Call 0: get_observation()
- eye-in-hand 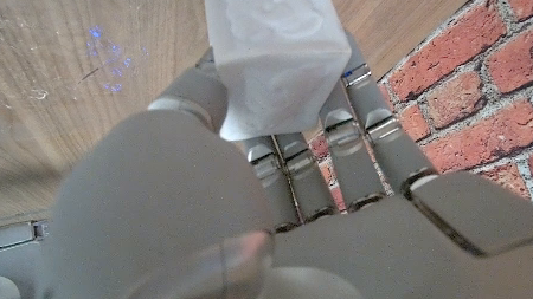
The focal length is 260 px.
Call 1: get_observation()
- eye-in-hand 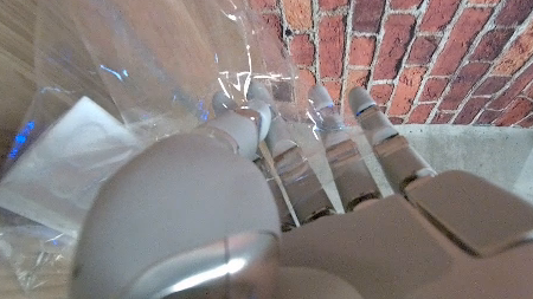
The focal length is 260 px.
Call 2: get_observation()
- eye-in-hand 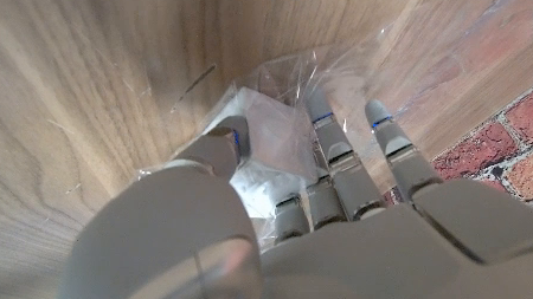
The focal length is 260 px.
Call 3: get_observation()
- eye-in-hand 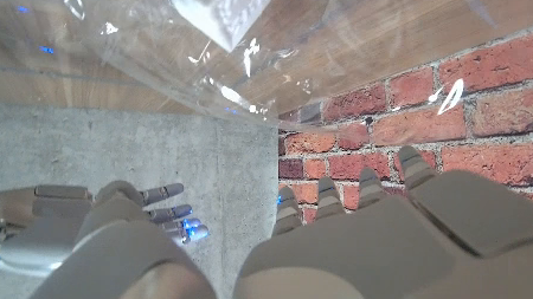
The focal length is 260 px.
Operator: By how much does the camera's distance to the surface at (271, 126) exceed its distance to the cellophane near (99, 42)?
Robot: 0.538 m.
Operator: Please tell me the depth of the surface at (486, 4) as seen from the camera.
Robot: 0.283 m.
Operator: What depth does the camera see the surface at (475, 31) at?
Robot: 0.341 m.
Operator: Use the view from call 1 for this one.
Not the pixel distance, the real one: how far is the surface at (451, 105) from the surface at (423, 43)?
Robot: 0.274 m.
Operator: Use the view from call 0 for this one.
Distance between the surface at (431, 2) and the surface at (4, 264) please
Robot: 0.569 m.
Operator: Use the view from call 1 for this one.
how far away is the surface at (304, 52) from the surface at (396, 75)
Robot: 0.237 m.
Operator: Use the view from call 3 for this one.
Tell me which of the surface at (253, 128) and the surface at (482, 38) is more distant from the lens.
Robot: The surface at (253, 128).
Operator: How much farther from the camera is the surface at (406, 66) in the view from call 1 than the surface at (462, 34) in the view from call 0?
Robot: 0.240 m.
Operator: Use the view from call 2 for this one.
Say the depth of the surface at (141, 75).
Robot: 0.087 m.
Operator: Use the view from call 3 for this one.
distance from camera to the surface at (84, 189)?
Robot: 0.321 m.
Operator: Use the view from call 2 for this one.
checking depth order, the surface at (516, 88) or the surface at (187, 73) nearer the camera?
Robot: The surface at (187, 73).
